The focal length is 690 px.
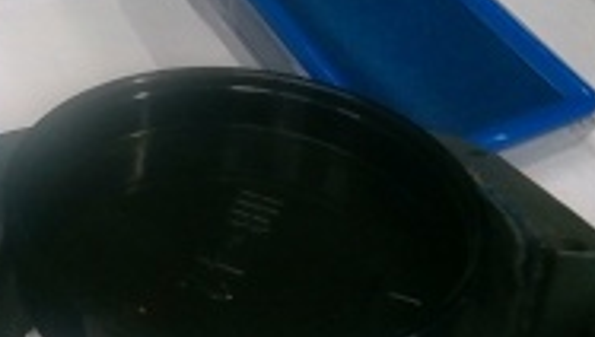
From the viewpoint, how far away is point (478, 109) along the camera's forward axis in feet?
0.700

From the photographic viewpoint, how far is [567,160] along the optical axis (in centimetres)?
23.4

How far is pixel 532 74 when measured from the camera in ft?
0.758

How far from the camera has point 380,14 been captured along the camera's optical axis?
0.228 m

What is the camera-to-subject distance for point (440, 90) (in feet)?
0.701

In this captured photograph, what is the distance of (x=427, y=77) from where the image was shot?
0.215 m

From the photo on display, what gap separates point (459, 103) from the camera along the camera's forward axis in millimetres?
213

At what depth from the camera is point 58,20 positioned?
0.203m

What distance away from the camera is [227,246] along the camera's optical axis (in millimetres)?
86

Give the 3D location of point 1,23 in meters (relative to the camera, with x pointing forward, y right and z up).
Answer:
(0.195, -0.088, 0.044)

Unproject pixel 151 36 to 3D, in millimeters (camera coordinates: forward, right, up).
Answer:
(211, -46, 41)
